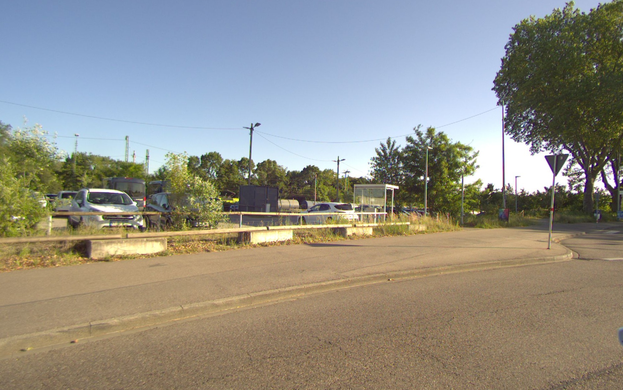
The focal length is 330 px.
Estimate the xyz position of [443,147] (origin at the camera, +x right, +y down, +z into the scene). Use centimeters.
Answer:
(901, -311, 2225)

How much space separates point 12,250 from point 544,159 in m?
15.5

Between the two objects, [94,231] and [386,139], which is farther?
[386,139]

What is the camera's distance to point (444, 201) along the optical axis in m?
24.9

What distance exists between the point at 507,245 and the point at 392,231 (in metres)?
4.40

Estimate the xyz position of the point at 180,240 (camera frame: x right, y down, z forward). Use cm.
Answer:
(-359, 121, 902)

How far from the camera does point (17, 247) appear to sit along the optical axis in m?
7.13

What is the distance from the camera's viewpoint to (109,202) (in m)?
10.8

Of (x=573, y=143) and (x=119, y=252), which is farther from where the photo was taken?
(x=573, y=143)

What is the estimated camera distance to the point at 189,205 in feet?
36.2

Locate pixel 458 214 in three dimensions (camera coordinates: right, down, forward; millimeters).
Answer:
(10284, 1313, 22838)

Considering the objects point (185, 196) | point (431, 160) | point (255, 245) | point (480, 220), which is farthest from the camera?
point (431, 160)

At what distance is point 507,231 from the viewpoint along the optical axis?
1596 cm

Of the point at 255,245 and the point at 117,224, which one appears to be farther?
the point at 117,224

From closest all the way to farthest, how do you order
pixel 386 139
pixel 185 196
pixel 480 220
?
1. pixel 185 196
2. pixel 480 220
3. pixel 386 139

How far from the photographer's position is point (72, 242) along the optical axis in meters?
7.60

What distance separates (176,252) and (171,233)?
1688 mm

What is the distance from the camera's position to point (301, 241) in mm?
10262

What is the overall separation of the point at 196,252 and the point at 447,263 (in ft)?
19.5

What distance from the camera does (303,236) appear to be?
431 inches

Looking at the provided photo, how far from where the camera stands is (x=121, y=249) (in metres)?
7.54

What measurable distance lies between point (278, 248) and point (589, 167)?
4470 cm

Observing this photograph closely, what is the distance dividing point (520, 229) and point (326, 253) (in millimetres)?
14520
